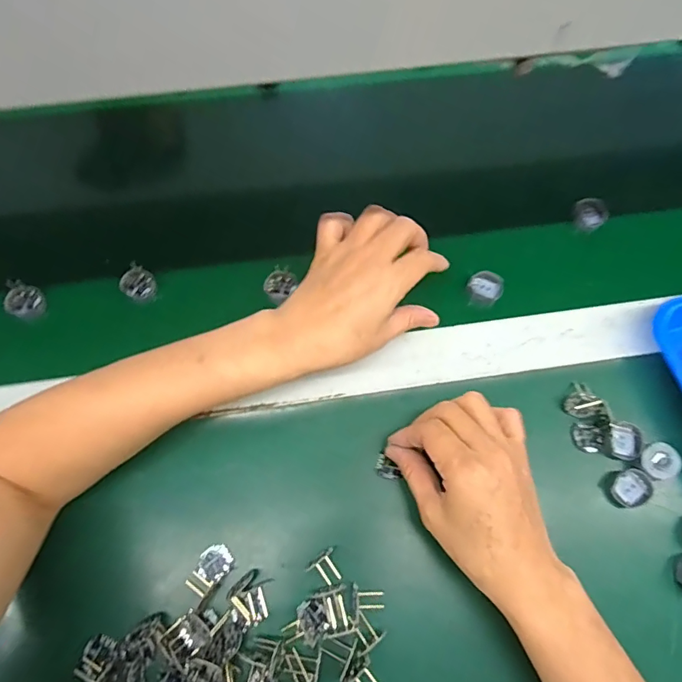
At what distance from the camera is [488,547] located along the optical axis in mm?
275

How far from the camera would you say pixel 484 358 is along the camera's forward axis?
394 mm

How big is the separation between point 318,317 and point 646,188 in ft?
4.47

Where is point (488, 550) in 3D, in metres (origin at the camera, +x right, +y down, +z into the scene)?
(0.087, 0.124, 0.275)

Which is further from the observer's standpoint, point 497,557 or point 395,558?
point 395,558

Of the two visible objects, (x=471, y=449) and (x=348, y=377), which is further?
(x=348, y=377)

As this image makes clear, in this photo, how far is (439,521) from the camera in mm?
298

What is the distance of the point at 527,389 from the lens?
1.261 feet

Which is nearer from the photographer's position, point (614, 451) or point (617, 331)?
point (614, 451)

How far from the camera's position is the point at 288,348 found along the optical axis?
30.6 cm

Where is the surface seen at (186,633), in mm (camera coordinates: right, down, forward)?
(-106, 200, 317)

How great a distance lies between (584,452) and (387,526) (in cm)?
16.6

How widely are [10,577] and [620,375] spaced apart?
45.6cm

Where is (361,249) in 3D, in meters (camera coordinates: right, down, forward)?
(0.015, -0.067, 0.336)

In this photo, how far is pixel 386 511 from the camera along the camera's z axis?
1.138ft

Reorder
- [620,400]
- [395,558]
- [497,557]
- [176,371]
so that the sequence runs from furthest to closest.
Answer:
[620,400], [395,558], [176,371], [497,557]

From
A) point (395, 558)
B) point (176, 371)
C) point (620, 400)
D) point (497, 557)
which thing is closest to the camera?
point (497, 557)

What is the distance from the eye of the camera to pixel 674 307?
1.232 feet

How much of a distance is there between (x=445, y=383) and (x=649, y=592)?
0.676 ft

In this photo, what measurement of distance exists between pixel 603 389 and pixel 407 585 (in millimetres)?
221

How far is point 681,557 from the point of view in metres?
0.33

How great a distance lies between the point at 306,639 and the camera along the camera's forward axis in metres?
0.31

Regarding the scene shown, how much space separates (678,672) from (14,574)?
0.44 metres
